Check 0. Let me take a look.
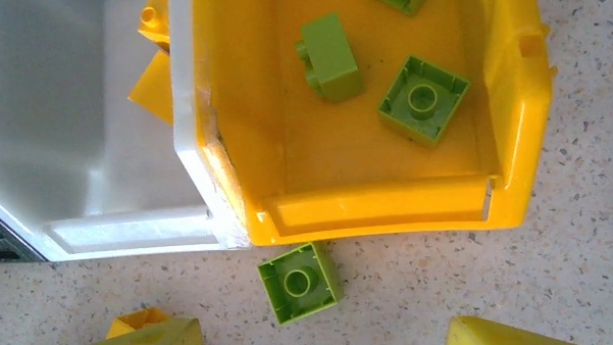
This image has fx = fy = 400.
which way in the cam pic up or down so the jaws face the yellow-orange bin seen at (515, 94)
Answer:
Up.
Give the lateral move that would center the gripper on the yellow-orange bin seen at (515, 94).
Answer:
0.06m to the right.
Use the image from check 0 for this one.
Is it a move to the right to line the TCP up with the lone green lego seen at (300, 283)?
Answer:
No.
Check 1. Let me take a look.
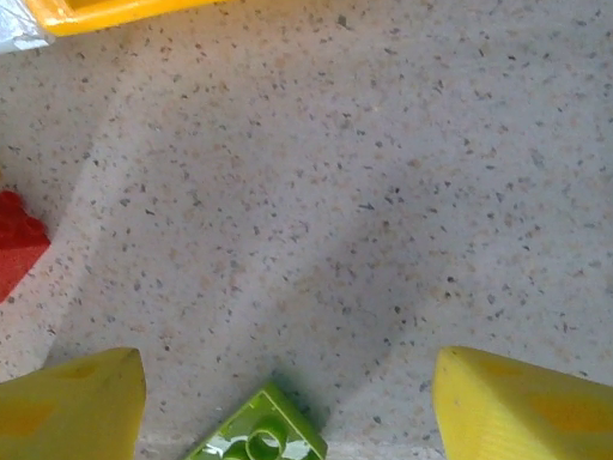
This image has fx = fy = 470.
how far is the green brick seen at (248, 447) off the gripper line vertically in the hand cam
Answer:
0.08m down.
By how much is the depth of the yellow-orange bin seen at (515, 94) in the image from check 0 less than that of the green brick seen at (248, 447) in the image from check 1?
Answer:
0.04m.
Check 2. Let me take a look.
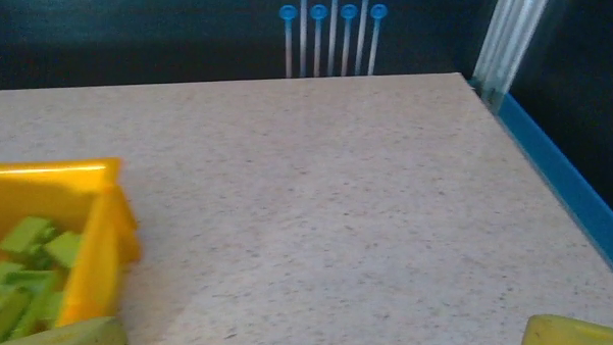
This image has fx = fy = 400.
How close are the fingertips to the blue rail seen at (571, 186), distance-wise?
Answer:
0.44m.
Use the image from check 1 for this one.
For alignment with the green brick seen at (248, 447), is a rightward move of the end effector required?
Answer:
No.
